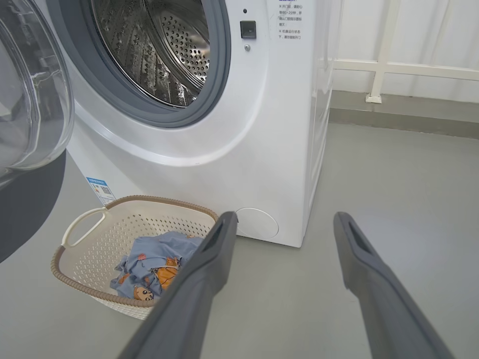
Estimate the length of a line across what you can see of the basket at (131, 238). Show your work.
Actual size ~ 21.7 cm
Edges: (90, 295), (161, 197)
Apparent size = sqrt((161 - 90)**2 + (295 - 197)**2) = 121 px
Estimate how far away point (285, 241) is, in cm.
53.8
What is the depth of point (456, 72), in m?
0.939
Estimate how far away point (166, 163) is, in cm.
49.3
